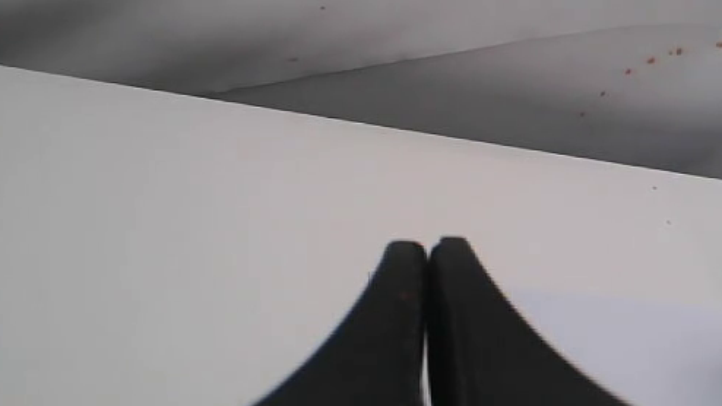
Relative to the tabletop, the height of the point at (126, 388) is zero millimetres.
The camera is three hundred seventy-two millimetres above the tabletop.
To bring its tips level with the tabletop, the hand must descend two hundred eighty-four millimetres.
